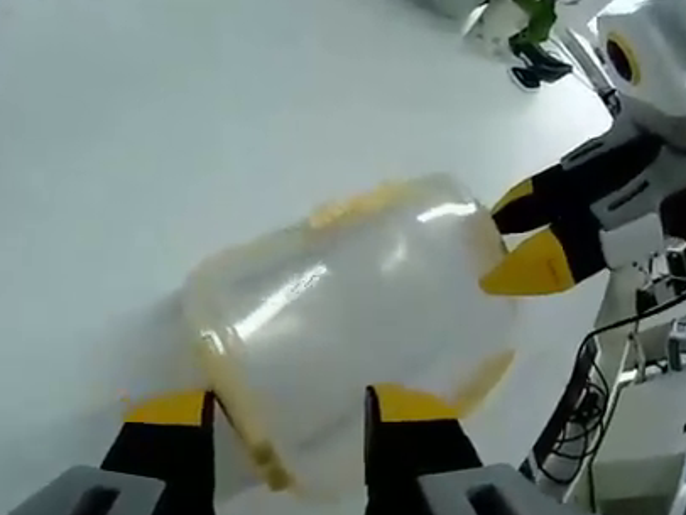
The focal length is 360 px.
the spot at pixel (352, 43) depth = 304mm.
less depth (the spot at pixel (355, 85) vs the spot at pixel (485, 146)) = The spot at pixel (355, 85).
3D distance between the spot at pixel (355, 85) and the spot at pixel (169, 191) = 185mm.
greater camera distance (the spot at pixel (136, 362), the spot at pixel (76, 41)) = The spot at pixel (76, 41).
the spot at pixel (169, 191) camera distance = 187mm.
